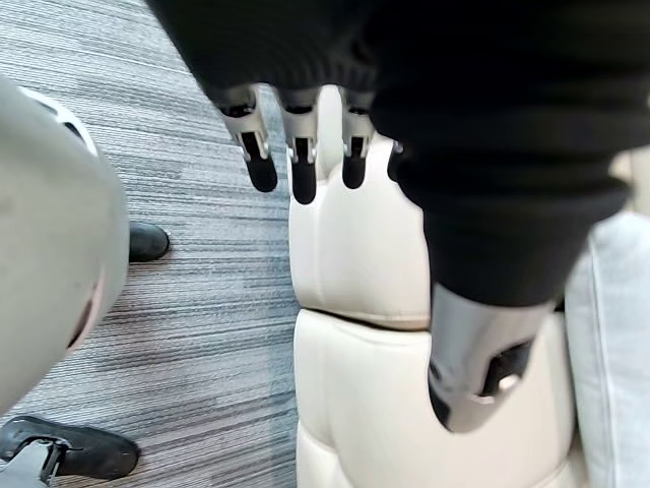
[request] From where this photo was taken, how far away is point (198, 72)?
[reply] 7.8 centimeters
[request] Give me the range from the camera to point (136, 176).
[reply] 52.9 centimeters
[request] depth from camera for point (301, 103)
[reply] 11.7 centimeters
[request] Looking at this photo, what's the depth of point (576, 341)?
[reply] 35.8 centimeters
